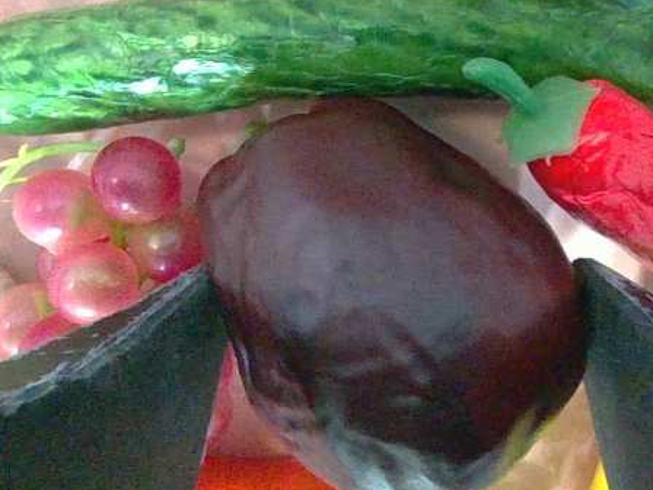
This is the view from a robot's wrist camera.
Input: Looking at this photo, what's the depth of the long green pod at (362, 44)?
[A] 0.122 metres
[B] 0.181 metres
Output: A
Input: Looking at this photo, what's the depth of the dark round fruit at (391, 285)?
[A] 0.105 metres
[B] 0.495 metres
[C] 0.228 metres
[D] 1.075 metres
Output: A
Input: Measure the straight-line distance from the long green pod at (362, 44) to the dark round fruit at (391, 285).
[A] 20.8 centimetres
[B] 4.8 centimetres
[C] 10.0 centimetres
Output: B
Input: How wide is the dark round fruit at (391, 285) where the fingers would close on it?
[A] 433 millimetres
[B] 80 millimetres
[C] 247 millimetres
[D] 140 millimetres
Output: B
